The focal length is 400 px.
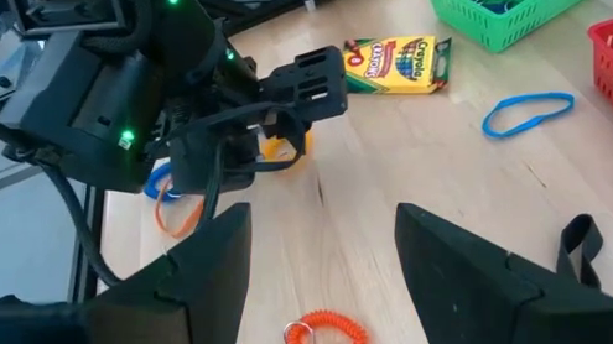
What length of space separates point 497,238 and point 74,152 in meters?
0.282

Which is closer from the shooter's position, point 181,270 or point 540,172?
point 181,270

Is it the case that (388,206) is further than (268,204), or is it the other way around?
(268,204)

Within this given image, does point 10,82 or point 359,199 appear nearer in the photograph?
point 359,199

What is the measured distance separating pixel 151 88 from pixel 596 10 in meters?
0.420

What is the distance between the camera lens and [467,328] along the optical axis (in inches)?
3.00

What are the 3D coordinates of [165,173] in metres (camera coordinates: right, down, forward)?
(-0.152, 0.002, 0.428)

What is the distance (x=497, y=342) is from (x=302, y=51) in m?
0.446

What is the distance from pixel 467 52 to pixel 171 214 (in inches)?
13.38

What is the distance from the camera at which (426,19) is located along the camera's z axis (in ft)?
1.472

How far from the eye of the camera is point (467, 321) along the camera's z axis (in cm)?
7.6

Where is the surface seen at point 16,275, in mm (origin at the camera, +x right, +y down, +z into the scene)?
(-1128, 403, 1528)

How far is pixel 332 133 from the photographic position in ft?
1.308

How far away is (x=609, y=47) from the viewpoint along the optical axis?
29.6cm

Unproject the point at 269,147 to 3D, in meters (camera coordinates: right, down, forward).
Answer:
(-0.038, -0.025, 0.404)

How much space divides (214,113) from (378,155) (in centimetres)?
16.3

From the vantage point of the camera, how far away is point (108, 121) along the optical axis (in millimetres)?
191

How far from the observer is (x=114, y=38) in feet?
0.629

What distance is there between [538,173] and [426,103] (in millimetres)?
115

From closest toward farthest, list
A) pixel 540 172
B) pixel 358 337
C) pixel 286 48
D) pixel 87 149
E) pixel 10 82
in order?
pixel 87 149, pixel 358 337, pixel 540 172, pixel 286 48, pixel 10 82

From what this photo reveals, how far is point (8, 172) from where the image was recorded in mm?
1912

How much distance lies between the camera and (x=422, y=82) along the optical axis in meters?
0.389

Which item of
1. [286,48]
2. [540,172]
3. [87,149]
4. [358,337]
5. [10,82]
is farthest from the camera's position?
[10,82]
